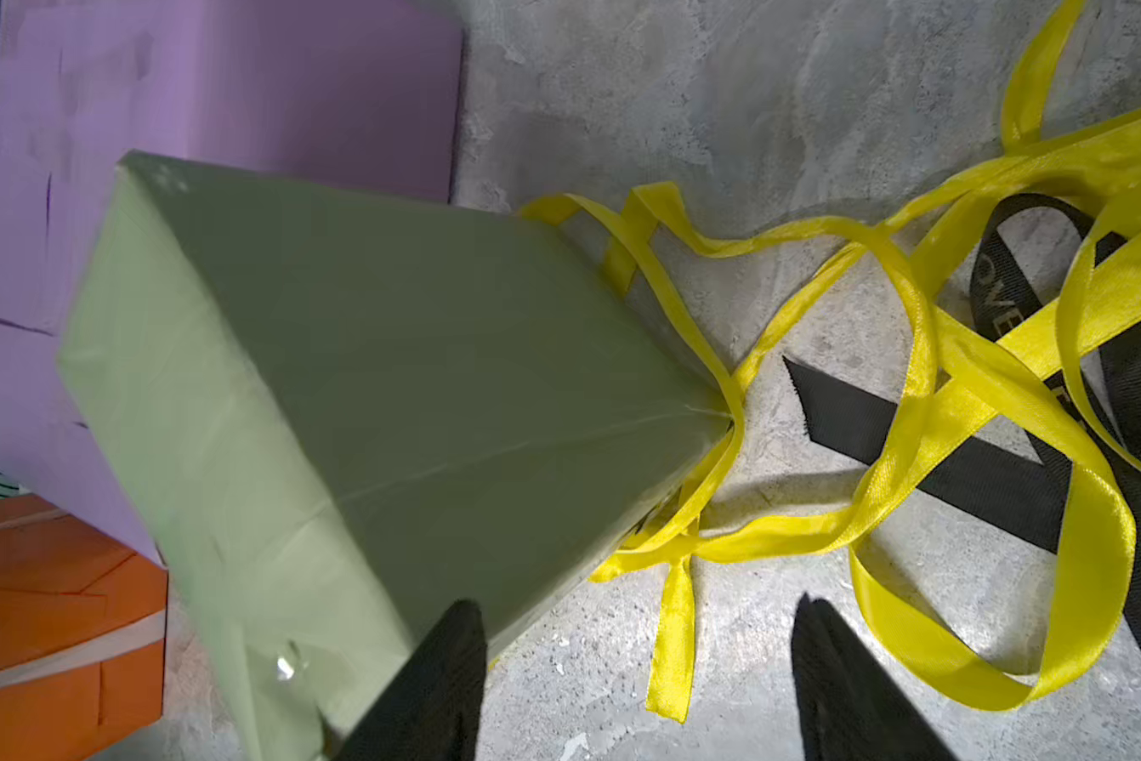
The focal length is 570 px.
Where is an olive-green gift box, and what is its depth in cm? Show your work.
Pixel: (369, 401)
Edges: (165, 158), (518, 635)
Size in pixels = √((518 - 165)² + (635 - 158)²) = 593 px
True size ≈ 13.4 cm
Distance = focal length × true size / size in pixels = 570 × 13.4 / 593 = 12.9 cm
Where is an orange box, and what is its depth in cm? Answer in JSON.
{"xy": [15, 632], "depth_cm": 36.0}
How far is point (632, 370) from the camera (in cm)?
22.0
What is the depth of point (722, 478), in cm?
24.9
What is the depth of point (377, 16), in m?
0.26
